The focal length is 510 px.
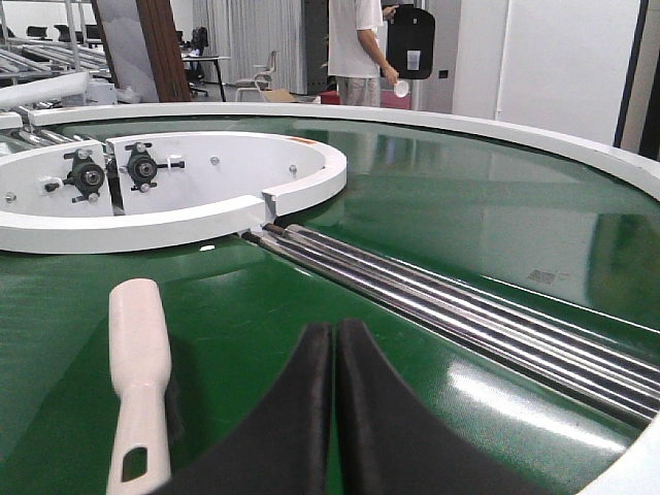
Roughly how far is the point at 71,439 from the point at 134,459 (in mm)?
158

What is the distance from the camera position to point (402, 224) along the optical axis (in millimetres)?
726

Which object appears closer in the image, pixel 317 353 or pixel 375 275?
pixel 317 353

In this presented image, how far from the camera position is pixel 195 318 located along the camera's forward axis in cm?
48.1

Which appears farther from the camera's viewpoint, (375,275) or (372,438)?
(375,275)

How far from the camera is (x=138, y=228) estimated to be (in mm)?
605

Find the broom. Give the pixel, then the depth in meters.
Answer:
(139, 355), 0.326 meters

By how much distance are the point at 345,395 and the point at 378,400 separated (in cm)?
1.7

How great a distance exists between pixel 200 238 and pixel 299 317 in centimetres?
21.7

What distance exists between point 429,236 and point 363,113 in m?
0.978

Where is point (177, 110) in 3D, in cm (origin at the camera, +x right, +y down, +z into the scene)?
(-49.0, -37.9, 163.0)

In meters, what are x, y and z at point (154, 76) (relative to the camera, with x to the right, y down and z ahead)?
(-0.692, -0.597, 2.000)

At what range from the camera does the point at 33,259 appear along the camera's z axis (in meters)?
0.595

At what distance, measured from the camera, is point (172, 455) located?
1.066 ft

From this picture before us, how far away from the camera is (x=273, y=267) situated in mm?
583

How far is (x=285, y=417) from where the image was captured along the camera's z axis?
80 millimetres

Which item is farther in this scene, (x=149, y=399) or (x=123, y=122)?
(x=123, y=122)

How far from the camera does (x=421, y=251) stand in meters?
0.639
